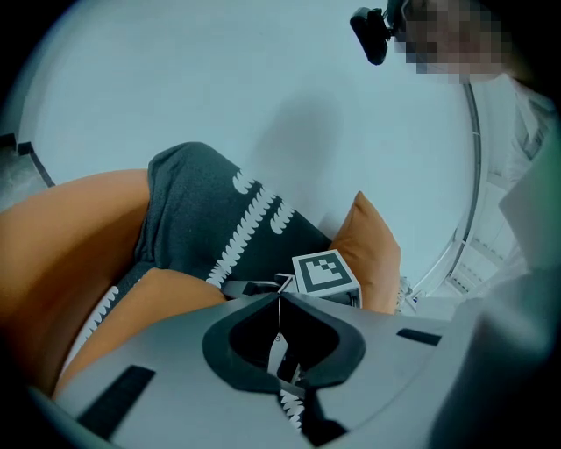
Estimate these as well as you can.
Where along the depth axis is the spot at pixel (349, 121), counting from the camera in millimetres? Answer: It's 332mm away.
i need the depth for the spot at pixel (238, 237)
Measure in millimetres. Answer: 306mm or so.
The spot at pixel (253, 270): less than 200mm from camera? Answer: no
Which has more distance from the camera: the spot at pixel (352, 225) or the spot at pixel (217, 209)? Answer: The spot at pixel (352, 225) is further.
ok so the spot at pixel (363, 284) and the spot at pixel (182, 172), which one is further away from the camera in this shot Answer: Looks like the spot at pixel (363, 284).
need distance the spot at pixel (217, 209) to the spot at pixel (238, 237)
Measure in millimetres. Answer: Close to 82mm.
